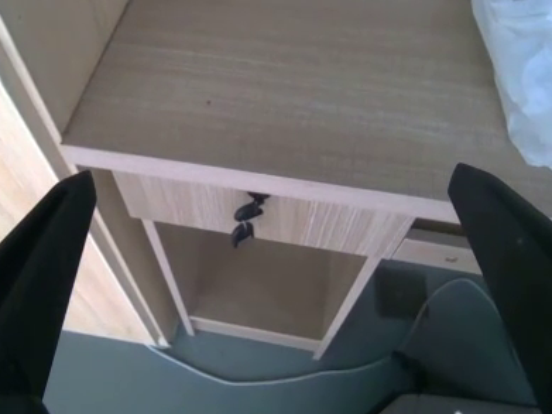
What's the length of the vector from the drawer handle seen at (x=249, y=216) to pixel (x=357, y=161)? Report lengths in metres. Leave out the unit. 0.107
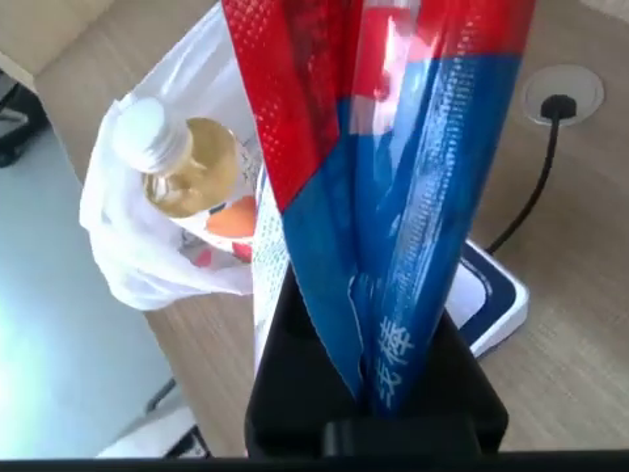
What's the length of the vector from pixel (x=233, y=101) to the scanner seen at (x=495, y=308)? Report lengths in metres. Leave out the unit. 0.304
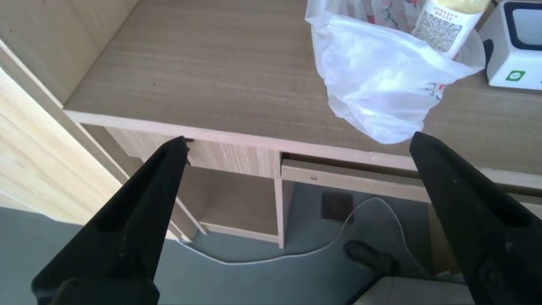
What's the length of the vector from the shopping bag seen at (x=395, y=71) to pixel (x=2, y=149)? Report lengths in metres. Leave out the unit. 0.676
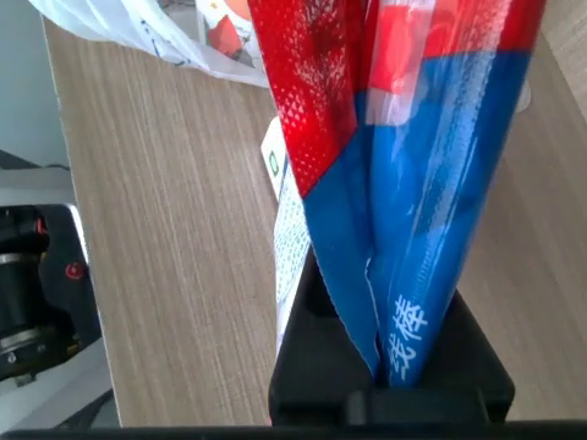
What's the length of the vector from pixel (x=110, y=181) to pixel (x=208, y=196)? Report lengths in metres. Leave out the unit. 0.071
